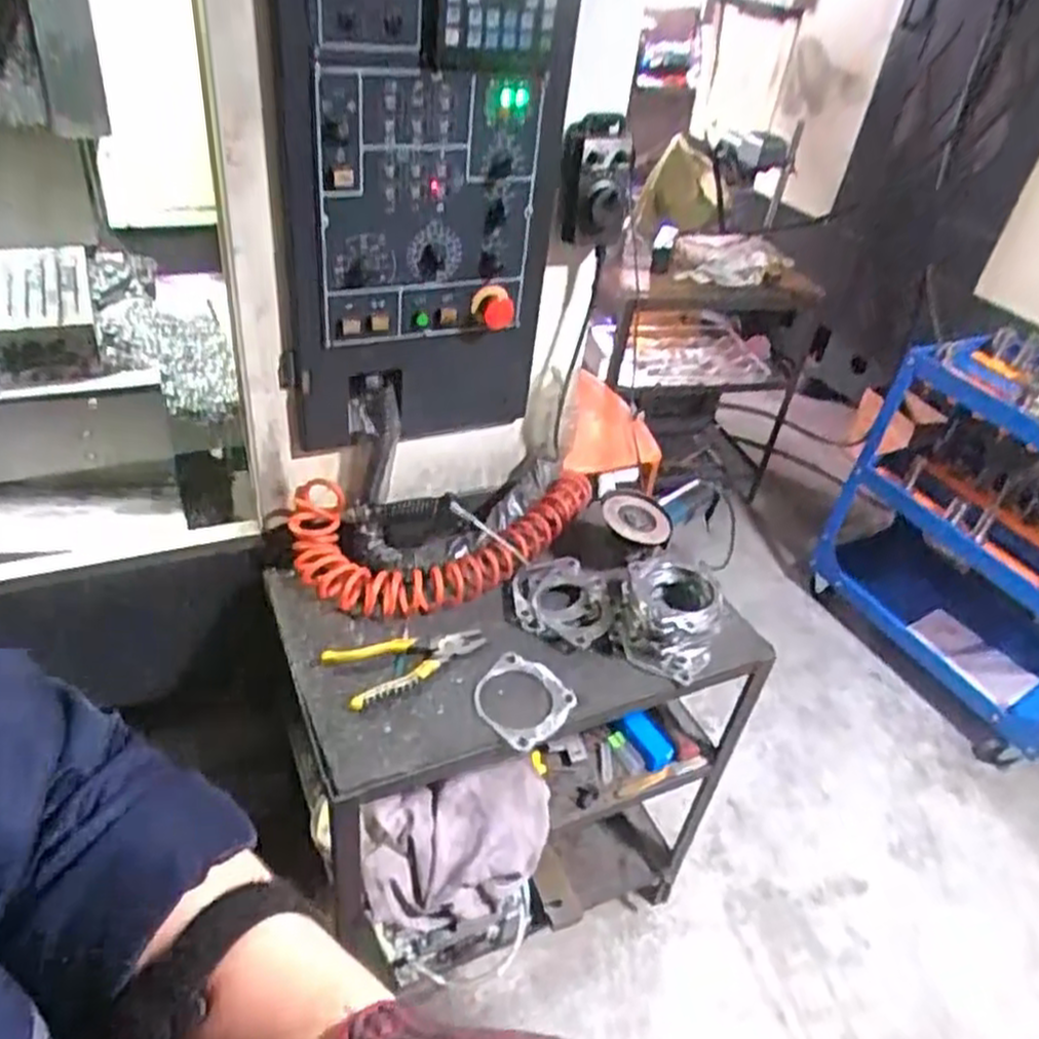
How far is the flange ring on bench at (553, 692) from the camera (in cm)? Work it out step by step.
Opposite edges: (488, 670), (556, 734)
Physical size parallel to the image plane ≈ 11.3 cm
Size in pixels = √((556 - 488)² + (734 - 670)²) = 93 px
Focal length ≈ 790 px
Depth = focal length × physical size / size in pixels = 790 × 11.3 / 93 = 96.0 cm
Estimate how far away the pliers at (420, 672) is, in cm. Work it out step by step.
Opposite edges: (320, 662), (482, 634)
Physical size parallel to the image plane ≈ 20.5 cm
Size in pixels = √((482 - 320)² + (662 - 634)²) = 164 px
Depth = focal length × physical size / size in pixels = 790 × 20.5 / 164 = 98.8 cm
